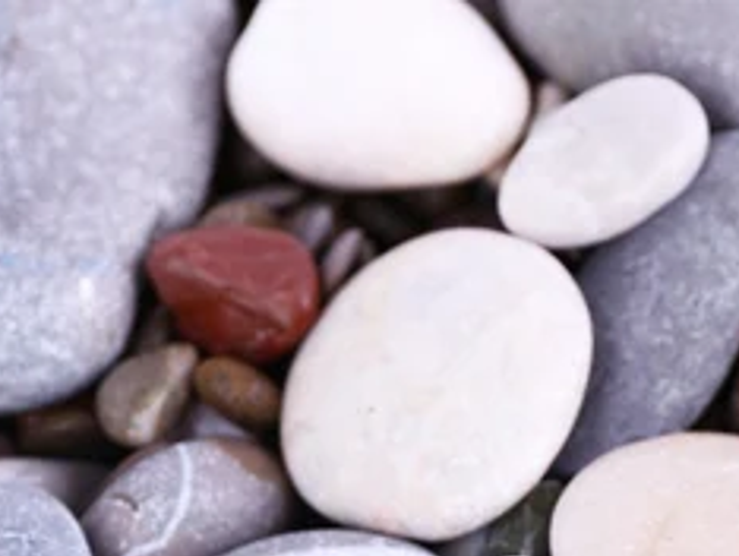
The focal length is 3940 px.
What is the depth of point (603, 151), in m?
0.444
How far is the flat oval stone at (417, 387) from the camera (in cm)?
43.7
